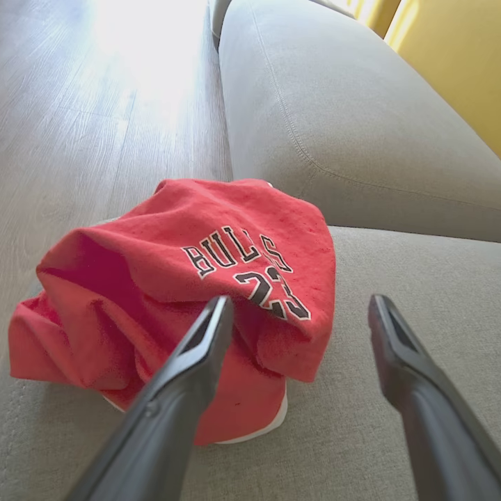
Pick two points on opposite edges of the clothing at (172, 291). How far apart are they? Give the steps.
Actual size ~ 15.0 cm
Endpoints: (52, 247), (325, 347)
Size in pixels = sqrt((325 - 52)**2 + (347 - 247)**2) = 291 px
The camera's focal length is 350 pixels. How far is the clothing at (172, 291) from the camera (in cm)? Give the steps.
Distance = focal length * actual size / size in pixels = 350 * 15.0 / 291 = 18.0 cm
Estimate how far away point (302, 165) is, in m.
0.534
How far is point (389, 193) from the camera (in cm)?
55.3
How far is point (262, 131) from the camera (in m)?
0.647
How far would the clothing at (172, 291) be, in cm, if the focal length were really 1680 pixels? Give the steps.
Distance = focal length * actual size / size in pixels = 1680 * 15.0 / 291 = 86.6 cm
